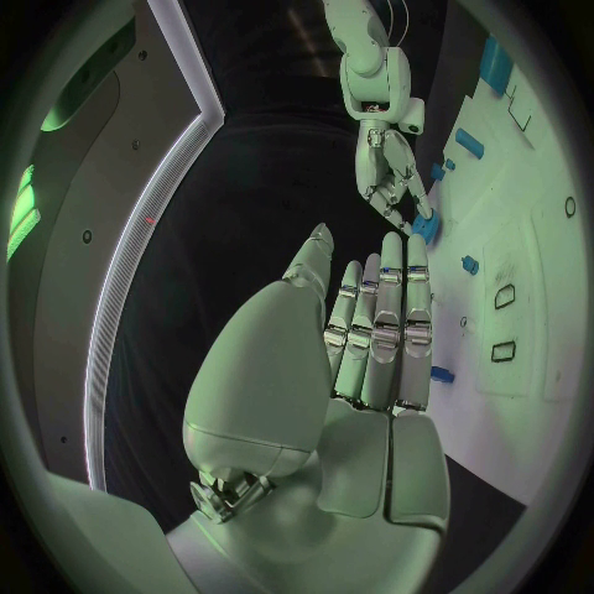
Check whether point <168, 375> lies at a greater depth than point <208, 187>. (Y/N)
N

Looking at this photo, what's the depth of point <244, 256>?
793 millimeters

Depth of point <239, 137> from the viewer?
1049 millimeters

How far is point <159, 191> from me, looking through this camera?
941 millimeters

Is the camera more than 400 millimeters away from point <227, 176>? (Y/N)
Y

